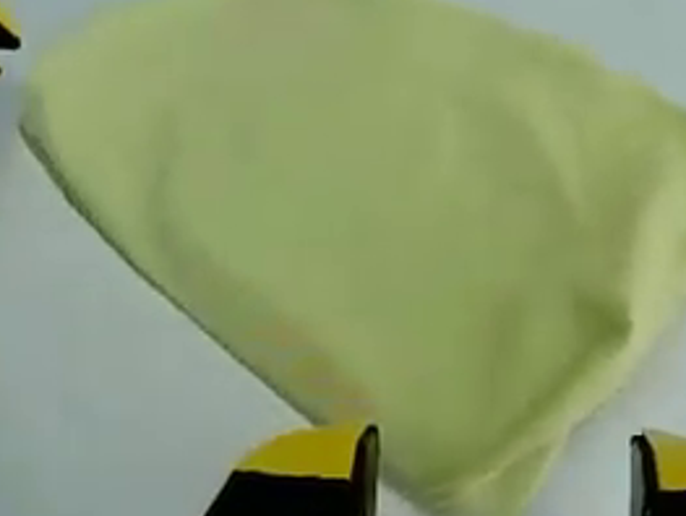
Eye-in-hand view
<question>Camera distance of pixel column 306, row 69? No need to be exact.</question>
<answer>26cm.</answer>
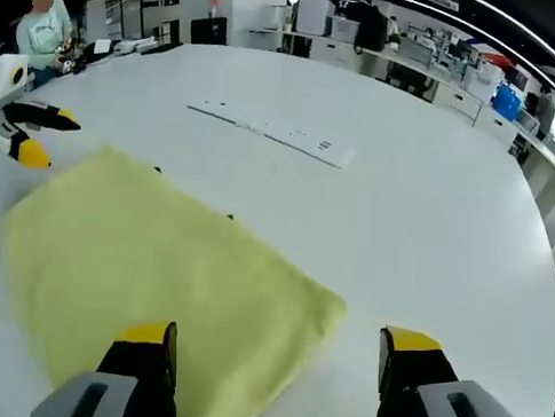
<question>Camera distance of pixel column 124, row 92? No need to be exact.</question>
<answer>47cm.</answer>
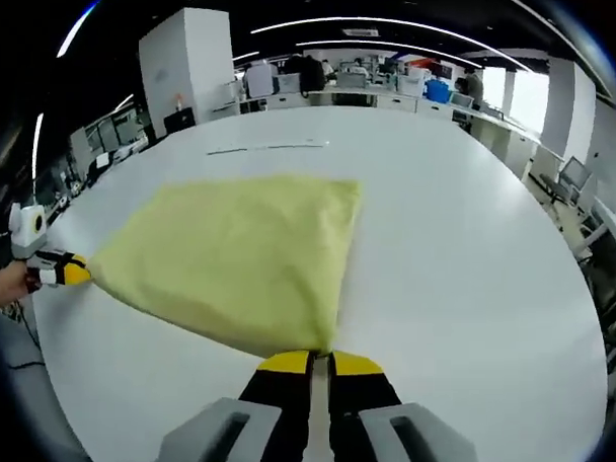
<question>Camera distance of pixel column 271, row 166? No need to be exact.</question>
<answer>34cm.</answer>
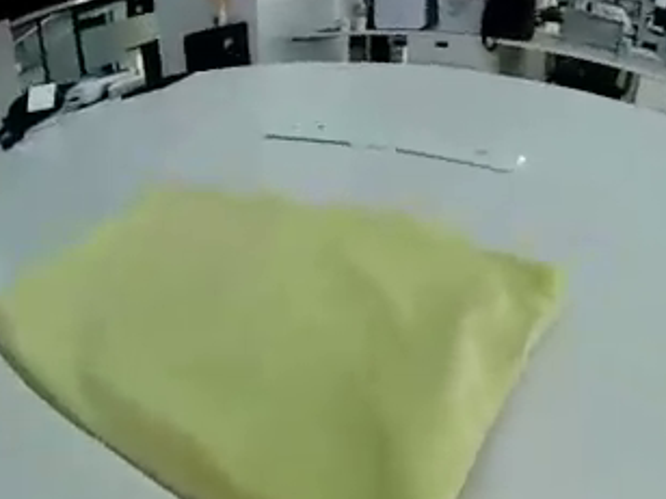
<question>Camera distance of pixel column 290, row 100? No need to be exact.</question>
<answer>74cm.</answer>
